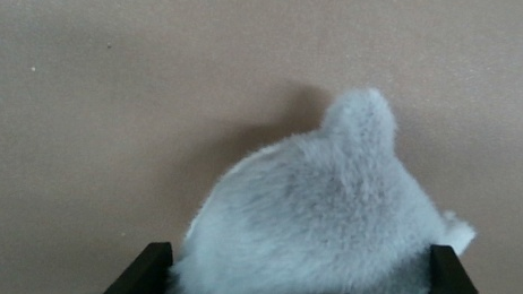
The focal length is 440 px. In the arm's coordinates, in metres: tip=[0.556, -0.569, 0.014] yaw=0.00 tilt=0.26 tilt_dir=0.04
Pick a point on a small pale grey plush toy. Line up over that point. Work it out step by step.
Small pale grey plush toy: at (300, 269)
Going straight down, the gripper lands at: (300, 270)
Gap right in the picture ≈ -0.007 m
Gap up in the picture ≈ 0.019 m
Picture right, in the arm's axes = (cos(yaw), sin(yaw)) = (cos(0.00), sin(0.00)) = (1.000, 0.000)
Picture up, in the arm's axes = (-sin(yaw), cos(yaw)) = (0.000, 1.000)
Move = gap right × picture right + gap up × picture up = -0.007 × (1.000, 0.000) + 0.019 × (0.000, 1.000) = (-0.007, 0.019) m
Target = tip + move = (0.556, -0.569) + (-0.007, 0.019) = (0.549, -0.550) m
Distance to move = √((-0.007)² + 0.019²) = 0.02025 m
Lined up before moving (within 0.02 m)? 0.02025 ≥ 0.02, so no
